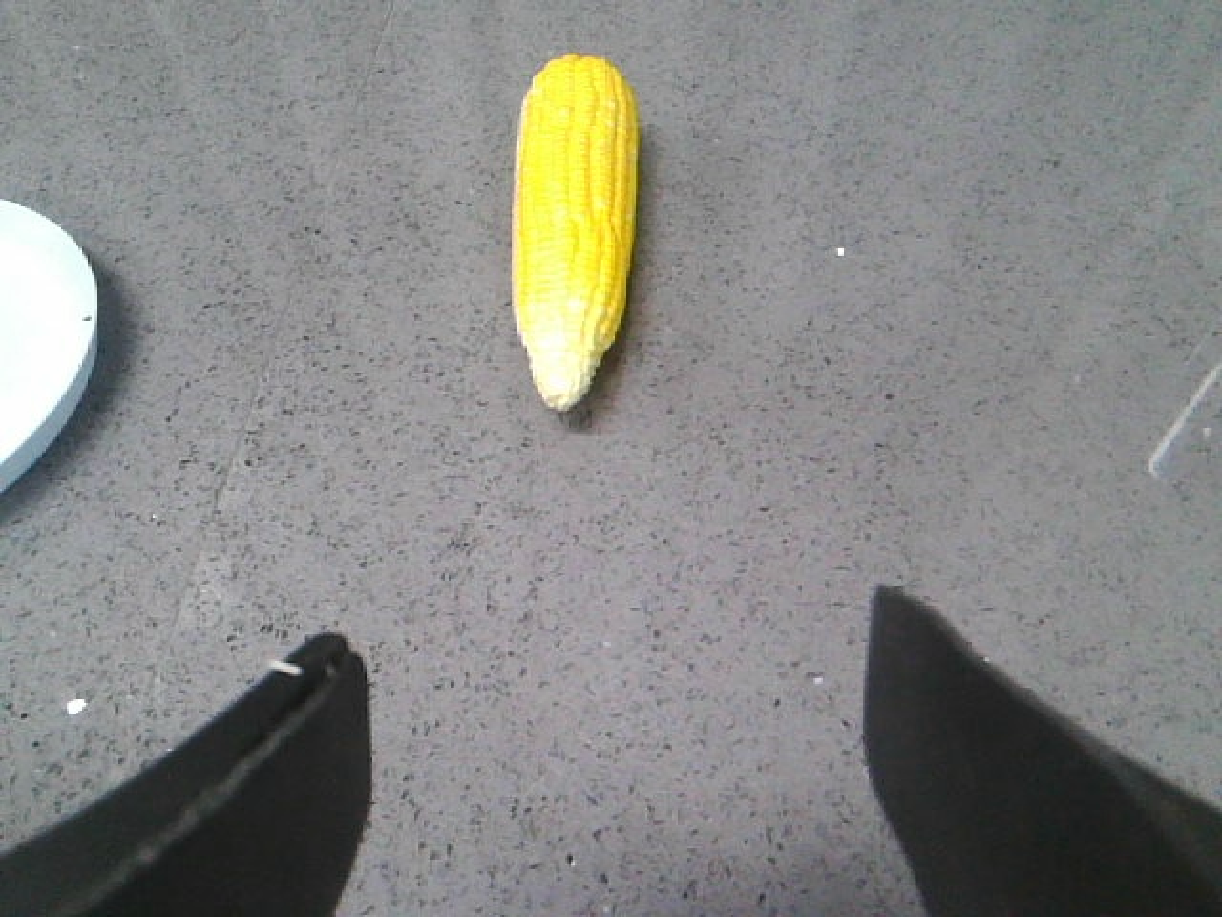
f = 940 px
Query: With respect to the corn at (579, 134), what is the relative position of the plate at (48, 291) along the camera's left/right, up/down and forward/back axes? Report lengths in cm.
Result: left by 20.7, down by 6.3, back by 0.5
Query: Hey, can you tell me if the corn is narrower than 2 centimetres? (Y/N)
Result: N
